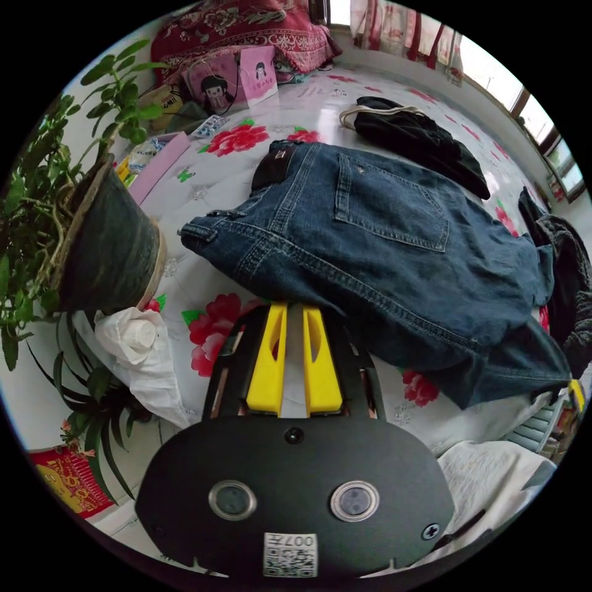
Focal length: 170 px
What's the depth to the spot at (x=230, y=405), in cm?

5.8 cm

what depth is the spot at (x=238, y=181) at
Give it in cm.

21.2 cm

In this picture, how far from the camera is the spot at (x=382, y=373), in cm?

16.8 cm

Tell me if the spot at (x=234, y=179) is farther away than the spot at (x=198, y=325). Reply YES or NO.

YES

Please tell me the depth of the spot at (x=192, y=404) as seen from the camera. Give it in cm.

16.3 cm

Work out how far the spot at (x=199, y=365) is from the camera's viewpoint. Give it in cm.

17.3 cm

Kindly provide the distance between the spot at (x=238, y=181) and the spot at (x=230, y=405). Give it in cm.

27.3 cm

